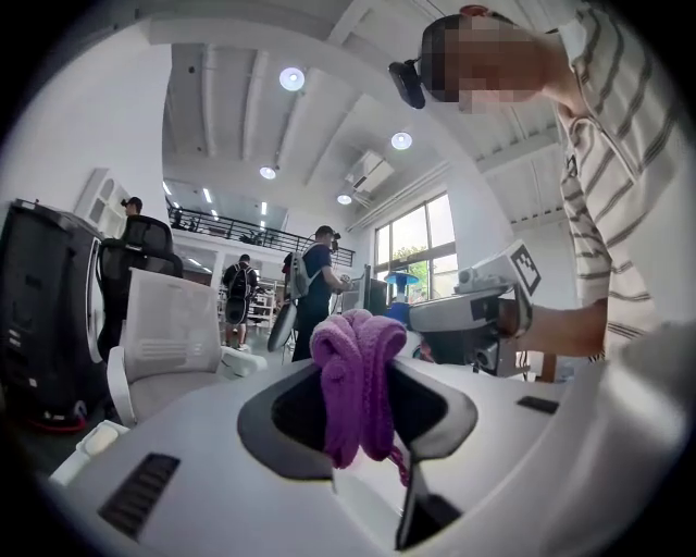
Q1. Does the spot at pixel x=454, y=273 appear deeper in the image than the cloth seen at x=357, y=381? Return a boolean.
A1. True

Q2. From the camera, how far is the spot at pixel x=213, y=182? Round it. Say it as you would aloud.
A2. Four hundred forty-four centimetres

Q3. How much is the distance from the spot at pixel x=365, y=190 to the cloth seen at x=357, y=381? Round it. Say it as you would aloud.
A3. Six hundred forty-six centimetres

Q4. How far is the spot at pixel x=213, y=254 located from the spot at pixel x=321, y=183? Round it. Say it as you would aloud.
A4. Four hundred sixty-three centimetres

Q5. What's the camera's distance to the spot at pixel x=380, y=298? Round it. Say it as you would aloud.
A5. One hundred seventy-three centimetres

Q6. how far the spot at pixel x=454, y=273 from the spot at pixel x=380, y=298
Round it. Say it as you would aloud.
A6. Two hundred eighty-nine centimetres

